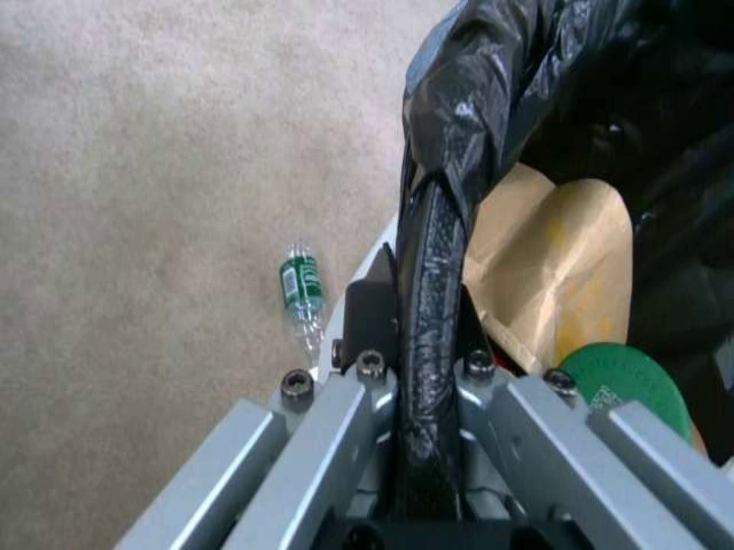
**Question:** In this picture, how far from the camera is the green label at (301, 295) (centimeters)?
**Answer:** That's 55.9 cm.

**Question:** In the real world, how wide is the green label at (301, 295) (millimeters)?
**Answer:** Best guess: 58 mm.

